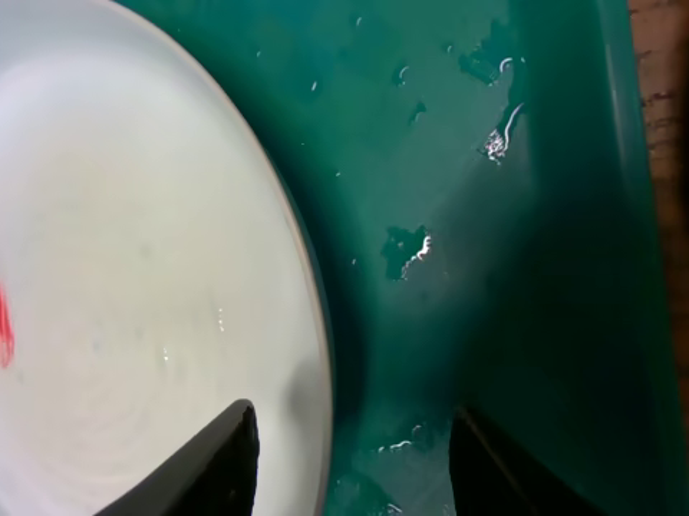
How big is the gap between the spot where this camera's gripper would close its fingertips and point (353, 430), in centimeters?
2.0

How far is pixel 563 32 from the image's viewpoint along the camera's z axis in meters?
0.087

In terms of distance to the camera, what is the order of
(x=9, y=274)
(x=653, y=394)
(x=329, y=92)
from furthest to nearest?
(x=9, y=274)
(x=329, y=92)
(x=653, y=394)

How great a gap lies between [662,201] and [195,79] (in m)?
0.107

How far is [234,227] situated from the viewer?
0.114 metres

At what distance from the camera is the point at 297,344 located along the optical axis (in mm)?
110

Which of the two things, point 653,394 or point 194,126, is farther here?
point 194,126

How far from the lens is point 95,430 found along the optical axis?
0.453 feet

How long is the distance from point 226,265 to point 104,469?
0.077 meters

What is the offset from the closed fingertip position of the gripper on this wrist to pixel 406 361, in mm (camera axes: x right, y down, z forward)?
(13, -11, 12)

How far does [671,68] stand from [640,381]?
60mm

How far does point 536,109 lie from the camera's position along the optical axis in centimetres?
9.2

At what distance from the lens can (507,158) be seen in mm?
95

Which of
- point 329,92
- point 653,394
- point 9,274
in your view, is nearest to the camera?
point 653,394

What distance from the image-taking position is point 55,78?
5.20 inches

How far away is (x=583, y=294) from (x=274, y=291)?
0.220 ft

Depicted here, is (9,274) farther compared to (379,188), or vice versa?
(9,274)

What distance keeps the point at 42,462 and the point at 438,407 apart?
12.9 centimetres

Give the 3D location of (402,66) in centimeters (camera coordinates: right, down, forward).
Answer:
(1.3, -4.2, 10.2)

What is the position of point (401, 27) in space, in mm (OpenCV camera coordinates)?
(13, -51, 102)

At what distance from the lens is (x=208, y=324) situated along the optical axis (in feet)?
0.390

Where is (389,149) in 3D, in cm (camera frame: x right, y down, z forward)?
(1.0, -2.4, 10.5)

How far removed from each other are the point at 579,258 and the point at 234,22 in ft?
0.325

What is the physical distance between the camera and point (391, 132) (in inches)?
4.11

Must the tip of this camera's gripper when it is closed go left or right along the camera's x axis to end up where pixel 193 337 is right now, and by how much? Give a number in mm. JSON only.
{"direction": "left", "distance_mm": 41}

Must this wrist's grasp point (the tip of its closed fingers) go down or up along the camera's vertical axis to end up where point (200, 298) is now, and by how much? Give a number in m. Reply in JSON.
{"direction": "up", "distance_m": 0.024}

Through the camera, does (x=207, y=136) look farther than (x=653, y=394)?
Yes
